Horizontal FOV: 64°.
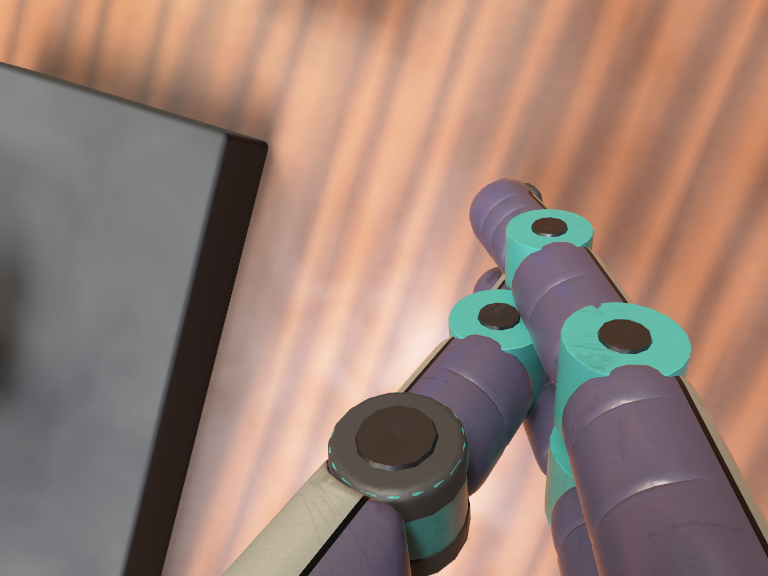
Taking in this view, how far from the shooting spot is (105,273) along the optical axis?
0.181 meters

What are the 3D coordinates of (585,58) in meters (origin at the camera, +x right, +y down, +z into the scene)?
(0.060, -0.068, 0.182)

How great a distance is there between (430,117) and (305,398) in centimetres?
10.3

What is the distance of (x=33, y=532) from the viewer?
0.655 feet

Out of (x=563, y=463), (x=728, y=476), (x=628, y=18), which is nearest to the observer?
(x=728, y=476)

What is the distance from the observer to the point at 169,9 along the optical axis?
0.202 m

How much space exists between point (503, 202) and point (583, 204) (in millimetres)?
91

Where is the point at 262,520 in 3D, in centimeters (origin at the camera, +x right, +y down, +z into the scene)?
(-4.4, 8.5, 22.4)

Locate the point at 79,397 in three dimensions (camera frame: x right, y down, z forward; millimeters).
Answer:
(-94, 34, 189)

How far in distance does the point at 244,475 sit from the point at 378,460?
166 millimetres

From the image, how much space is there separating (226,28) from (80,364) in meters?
0.116

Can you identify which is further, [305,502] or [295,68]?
[295,68]

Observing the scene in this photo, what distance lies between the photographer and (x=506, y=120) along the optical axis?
18.9 cm

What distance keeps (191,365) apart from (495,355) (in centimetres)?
13.5

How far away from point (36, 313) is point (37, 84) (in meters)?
0.067

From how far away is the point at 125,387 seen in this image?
18.6 centimetres

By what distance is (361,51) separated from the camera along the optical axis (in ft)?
0.634

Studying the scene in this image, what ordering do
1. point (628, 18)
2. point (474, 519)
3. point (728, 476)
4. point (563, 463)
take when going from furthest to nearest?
point (474, 519), point (628, 18), point (563, 463), point (728, 476)

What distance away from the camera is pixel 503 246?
10.3 centimetres

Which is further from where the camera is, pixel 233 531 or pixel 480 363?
pixel 233 531

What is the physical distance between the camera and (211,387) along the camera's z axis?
0.721ft

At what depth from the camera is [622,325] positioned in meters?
0.075

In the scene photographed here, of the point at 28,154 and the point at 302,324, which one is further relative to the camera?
the point at 302,324
